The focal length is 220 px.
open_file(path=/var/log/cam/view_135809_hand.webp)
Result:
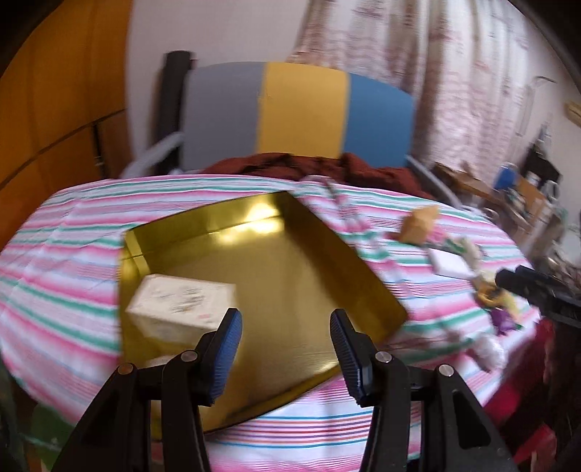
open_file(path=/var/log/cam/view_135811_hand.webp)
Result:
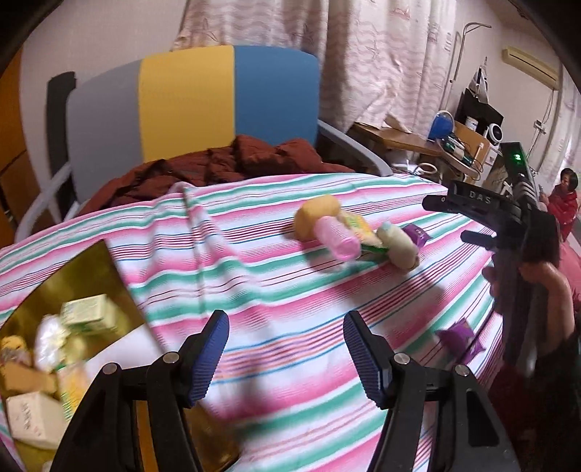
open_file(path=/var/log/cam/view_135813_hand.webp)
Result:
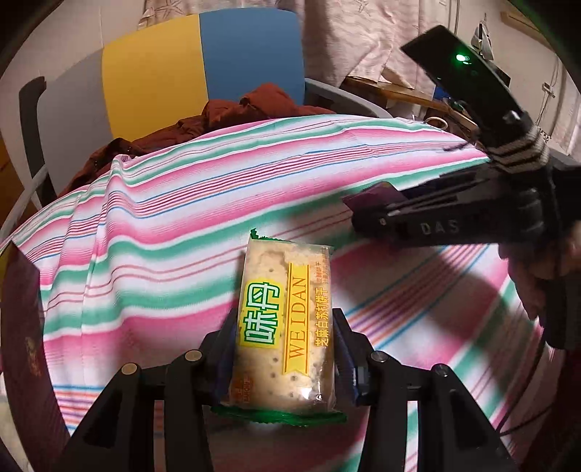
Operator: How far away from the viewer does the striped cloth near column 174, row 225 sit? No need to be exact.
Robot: Somewhere near 174 mm.
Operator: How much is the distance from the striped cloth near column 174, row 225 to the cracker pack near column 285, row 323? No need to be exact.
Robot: My estimate is 132 mm.
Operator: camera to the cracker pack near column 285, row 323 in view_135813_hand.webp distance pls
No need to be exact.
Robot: It's roughly 101 mm from the lens.
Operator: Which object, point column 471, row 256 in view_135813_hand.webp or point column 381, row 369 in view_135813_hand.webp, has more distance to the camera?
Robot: Point column 471, row 256 in view_135813_hand.webp is deeper.
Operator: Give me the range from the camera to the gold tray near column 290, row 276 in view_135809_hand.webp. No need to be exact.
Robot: Estimated at 298 mm.
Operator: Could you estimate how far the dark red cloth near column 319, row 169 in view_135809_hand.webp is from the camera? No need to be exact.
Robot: The dark red cloth near column 319, row 169 in view_135809_hand.webp sits about 836 mm away.
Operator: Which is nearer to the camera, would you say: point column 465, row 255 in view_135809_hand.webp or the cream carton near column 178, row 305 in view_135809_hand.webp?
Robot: That's the cream carton near column 178, row 305 in view_135809_hand.webp.
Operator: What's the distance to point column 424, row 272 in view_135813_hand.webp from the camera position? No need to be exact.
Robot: The depth is 149 mm.
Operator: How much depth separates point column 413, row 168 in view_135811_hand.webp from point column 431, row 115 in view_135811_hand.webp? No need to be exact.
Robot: 215 mm behind.
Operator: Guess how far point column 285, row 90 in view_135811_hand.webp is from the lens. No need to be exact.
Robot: 740 mm or so.
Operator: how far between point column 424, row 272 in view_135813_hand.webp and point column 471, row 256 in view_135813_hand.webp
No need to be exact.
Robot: I'd say 73 mm.
